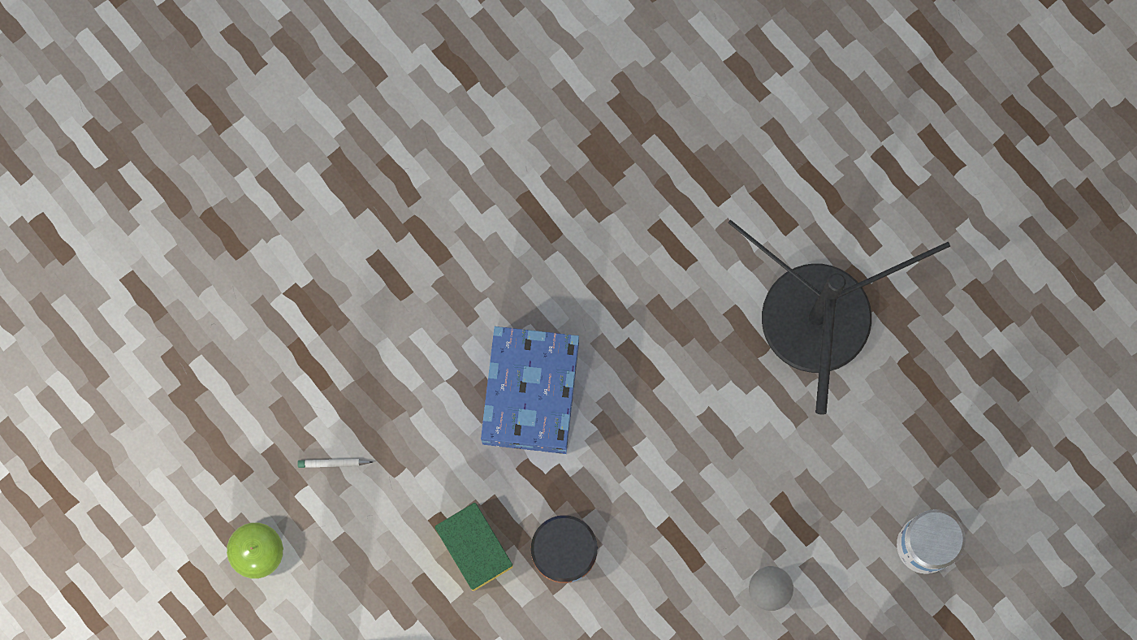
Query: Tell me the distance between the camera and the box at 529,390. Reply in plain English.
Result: From the look of it, the box at 529,390 is 3.49 metres from the camera.
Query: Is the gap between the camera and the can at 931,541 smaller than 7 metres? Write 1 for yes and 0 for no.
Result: 1
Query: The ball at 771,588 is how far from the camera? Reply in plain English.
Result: In camera coordinates, the ball at 771,588 has a depth of 3.47 metres.
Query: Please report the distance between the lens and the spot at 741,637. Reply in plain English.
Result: In camera coordinates, the spot at 741,637 has a depth of 3.51 metres.
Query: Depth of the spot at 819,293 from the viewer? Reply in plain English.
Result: The spot at 819,293 has a depth from the camera of 3.42 metres.
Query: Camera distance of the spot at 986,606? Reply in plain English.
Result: The spot at 986,606 has a depth from the camera of 3.52 metres.
